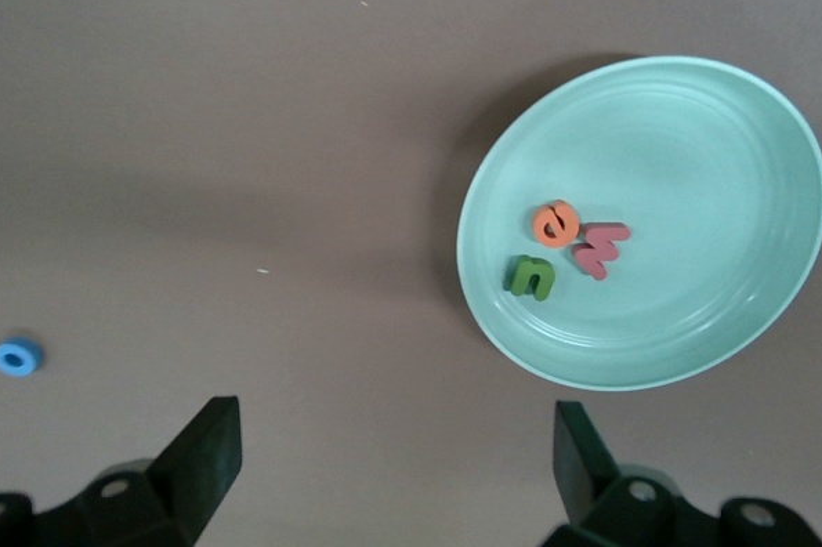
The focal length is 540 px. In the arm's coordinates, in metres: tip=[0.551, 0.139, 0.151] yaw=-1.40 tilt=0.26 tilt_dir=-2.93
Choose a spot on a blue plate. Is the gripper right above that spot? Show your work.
Blue plate: at (680, 149)
Going straight down, the gripper lands at: (412, 221)
Offset right in the picture ~ 0.145 m
Offset up in the picture ~ 0.043 m
Picture right, in the arm's axes = (cos(yaw), sin(yaw)) = (cos(-1.40), sin(-1.40)) = (0.170, -0.985)
Picture up, in the arm's axes = (-sin(yaw), cos(yaw)) = (0.985, 0.170)
Move = offset right * picture right + offset up * picture up = 0.145 * (0.170, -0.985) + 0.043 * (0.985, 0.170) = (0.067, -0.136) m
Target = tip + move = (0.551, 0.139) + (0.067, -0.136) = (0.618, 0.003) m
Distance to move = sqrt(0.067**2 + (-0.136)**2) = 0.152 m
Lined up (within 0.02 m)? 0.152 >= 0.02, so no
